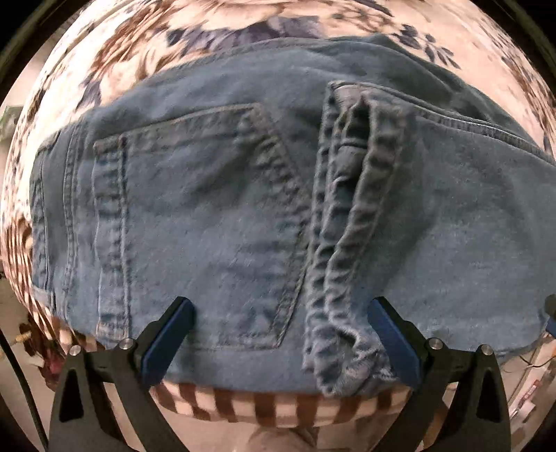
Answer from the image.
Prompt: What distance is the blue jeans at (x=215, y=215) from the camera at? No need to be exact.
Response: 114 mm

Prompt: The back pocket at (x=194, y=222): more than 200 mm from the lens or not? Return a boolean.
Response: false

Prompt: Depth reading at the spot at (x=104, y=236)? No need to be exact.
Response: 118 mm

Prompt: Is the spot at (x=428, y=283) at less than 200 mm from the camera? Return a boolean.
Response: true

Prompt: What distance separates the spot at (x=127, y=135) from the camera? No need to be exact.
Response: 110 mm

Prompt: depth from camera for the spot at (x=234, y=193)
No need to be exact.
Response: 112 mm

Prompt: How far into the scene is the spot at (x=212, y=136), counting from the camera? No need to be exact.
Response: 106 mm

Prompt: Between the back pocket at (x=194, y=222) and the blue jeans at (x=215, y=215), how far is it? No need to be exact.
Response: 14 mm

